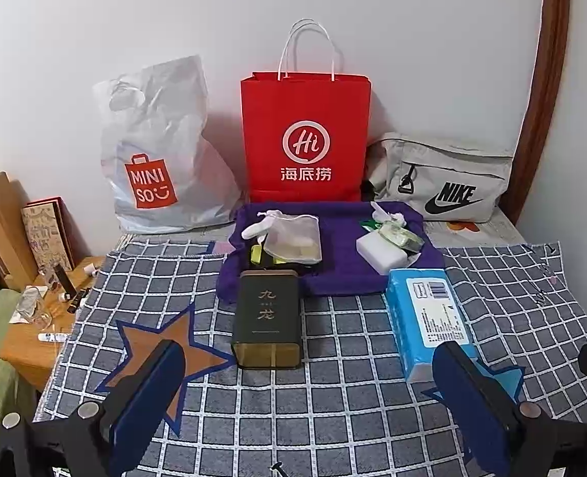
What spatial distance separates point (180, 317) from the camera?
0.433m

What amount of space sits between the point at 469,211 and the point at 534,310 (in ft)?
0.898

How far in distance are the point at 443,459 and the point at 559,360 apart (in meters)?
0.274

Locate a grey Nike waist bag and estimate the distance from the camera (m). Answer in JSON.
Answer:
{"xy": [447, 185], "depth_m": 0.588}

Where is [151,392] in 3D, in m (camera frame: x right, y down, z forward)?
(-0.045, 0.047, 0.083)

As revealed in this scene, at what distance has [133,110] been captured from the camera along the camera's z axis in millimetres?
417

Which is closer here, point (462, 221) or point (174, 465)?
point (174, 465)

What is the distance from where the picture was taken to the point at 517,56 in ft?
1.759

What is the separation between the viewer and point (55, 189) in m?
0.679

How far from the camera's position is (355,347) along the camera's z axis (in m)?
0.397

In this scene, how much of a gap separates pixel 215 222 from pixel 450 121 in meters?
0.586

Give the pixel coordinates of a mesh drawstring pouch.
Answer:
[294, 238]

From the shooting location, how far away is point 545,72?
51.5 centimetres

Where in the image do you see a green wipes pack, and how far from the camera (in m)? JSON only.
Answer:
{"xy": [398, 236], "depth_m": 0.488}

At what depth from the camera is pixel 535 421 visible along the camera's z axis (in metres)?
0.054

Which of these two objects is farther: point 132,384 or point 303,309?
point 303,309

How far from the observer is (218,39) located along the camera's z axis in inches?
20.82

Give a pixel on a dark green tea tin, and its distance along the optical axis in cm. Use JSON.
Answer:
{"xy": [268, 320], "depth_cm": 35.9}

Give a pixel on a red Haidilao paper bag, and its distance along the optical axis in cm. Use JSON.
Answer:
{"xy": [306, 141], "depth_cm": 55.6}

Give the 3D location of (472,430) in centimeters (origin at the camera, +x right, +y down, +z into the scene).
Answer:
(5.4, 5.7, 7.1)

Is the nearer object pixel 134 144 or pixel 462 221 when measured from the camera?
pixel 134 144

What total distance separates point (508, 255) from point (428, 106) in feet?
1.243

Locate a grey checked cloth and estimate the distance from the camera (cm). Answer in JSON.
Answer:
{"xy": [345, 417], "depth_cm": 31.7}
